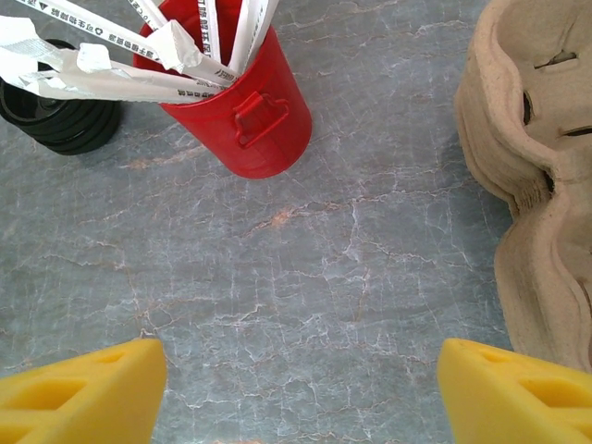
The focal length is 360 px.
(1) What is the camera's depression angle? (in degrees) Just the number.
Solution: 67
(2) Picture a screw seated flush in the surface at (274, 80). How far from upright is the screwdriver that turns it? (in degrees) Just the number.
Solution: 89
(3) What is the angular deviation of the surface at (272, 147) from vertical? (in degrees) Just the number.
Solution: 3
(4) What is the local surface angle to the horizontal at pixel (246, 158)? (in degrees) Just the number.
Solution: 88
